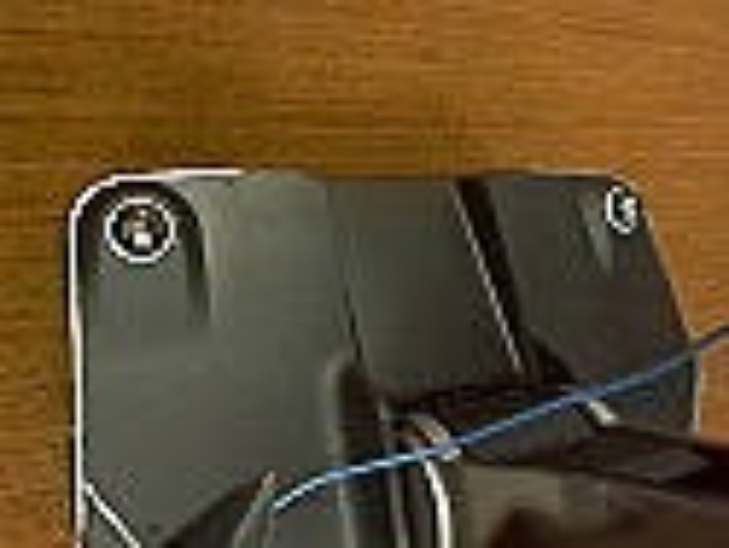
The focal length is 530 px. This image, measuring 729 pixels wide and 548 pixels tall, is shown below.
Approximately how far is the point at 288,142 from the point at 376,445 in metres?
0.384

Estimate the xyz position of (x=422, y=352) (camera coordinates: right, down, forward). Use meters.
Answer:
(0.058, 0.078, 0.527)

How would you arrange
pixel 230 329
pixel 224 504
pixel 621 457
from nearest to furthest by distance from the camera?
1. pixel 224 504
2. pixel 621 457
3. pixel 230 329

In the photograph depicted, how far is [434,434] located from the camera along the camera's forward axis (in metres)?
0.390

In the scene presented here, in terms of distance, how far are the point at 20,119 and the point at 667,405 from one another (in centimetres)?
80.5

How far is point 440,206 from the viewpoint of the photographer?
2.014 ft

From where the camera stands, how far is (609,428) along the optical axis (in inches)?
16.68

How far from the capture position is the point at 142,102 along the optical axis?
61.2cm

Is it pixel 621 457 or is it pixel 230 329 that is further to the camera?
pixel 230 329

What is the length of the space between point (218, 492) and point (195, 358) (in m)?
0.105

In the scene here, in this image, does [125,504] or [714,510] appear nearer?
[714,510]

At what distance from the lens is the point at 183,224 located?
0.450 m

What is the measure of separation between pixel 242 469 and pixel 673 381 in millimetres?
490

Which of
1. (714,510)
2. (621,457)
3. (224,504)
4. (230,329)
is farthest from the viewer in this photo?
(230,329)

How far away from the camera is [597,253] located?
2.028ft

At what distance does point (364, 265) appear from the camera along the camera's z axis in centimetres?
54.4

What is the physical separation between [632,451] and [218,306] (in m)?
0.325

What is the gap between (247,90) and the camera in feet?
2.313

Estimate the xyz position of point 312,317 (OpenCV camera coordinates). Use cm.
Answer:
(-4.6, 3.9, 46.6)

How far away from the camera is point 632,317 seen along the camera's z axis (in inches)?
24.16

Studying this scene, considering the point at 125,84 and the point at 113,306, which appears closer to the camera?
the point at 113,306

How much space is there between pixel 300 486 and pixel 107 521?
13.9 cm

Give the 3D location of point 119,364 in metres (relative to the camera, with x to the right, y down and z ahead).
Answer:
(-0.190, 0.070, 0.405)
